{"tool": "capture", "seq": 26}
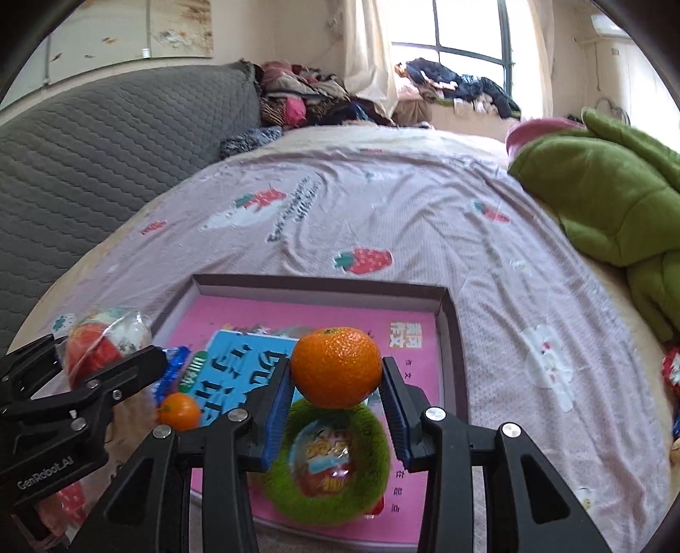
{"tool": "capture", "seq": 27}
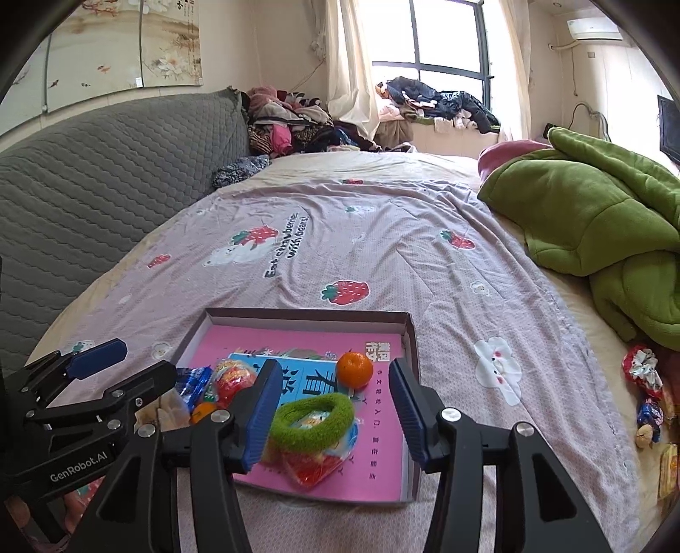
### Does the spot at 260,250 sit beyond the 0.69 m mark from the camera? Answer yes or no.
No.

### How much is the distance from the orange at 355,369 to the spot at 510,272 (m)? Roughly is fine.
0.34 m.

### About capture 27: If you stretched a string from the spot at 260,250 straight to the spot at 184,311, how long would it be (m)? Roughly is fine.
0.20 m.

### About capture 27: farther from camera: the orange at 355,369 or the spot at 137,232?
The spot at 137,232.

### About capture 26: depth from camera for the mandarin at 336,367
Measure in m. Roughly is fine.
0.10 m.

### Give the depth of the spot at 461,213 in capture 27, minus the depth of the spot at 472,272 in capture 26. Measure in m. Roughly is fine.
0.28 m.

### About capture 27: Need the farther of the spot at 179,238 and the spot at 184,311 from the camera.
The spot at 179,238.

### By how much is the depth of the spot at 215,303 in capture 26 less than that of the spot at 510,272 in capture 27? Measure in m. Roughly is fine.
0.11 m.

